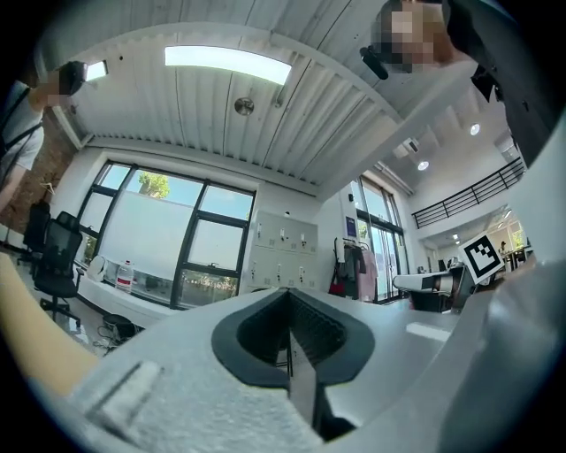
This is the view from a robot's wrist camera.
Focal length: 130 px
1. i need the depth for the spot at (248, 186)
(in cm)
235.5 cm
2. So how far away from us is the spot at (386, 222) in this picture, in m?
4.070 m
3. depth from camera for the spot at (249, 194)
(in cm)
247.8 cm
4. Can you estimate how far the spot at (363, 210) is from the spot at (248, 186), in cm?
333.6 cm
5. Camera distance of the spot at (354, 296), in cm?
190.1 cm
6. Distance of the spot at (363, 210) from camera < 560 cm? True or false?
True
